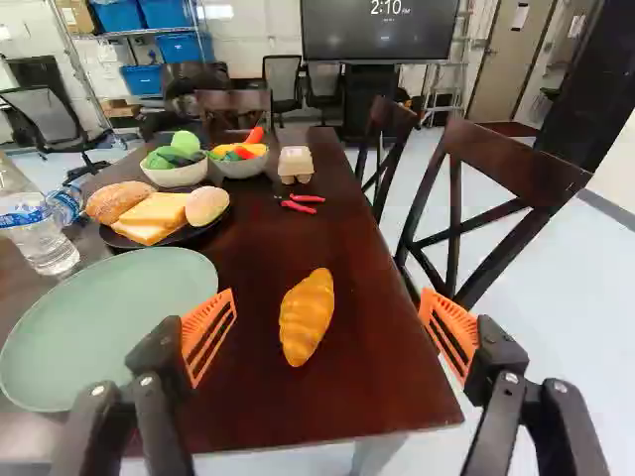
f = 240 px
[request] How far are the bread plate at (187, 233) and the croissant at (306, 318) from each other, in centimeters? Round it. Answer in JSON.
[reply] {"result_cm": 32}
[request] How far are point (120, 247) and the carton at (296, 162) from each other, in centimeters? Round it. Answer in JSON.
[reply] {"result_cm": 41}
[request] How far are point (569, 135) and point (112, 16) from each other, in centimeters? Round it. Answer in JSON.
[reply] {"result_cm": 444}
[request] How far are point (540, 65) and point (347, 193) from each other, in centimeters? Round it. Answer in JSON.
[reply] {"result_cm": 558}
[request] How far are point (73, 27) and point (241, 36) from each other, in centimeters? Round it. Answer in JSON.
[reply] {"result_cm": 162}
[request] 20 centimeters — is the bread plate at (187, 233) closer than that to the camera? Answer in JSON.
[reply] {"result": false}
